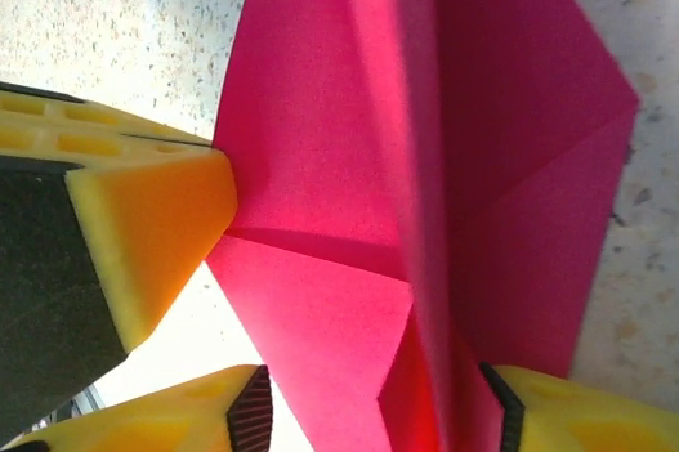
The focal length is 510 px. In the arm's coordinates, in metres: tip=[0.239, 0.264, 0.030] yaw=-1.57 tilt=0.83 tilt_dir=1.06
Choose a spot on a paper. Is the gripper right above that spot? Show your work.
Paper: pixel (423, 129)
Going straight down, the gripper lands at: (395, 378)
Gap right in the image ≈ 0.004 m
Gap up in the image ≈ 0.048 m
Image right, in the arm's axes = (cos(yaw), sin(yaw)) = (cos(-1.57), sin(-1.57)) = (0.001, -1.000)
Image up, in the arm's axes = (-sin(yaw), cos(yaw)) = (1.000, 0.001)
Move = gap right · image right + gap up · image up = 0.004 · (0.001, -1.000) + 0.048 · (1.000, 0.001) = (0.048, -0.004) m
Goal = tip + move = (0.239, 0.264) + (0.048, -0.004) = (0.287, 0.260) m
Distance to move = √(0.048² + (-0.004)²) = 0.048 m
Lined up (within 0.02 m)? 0.048 ≥ 0.02, so no
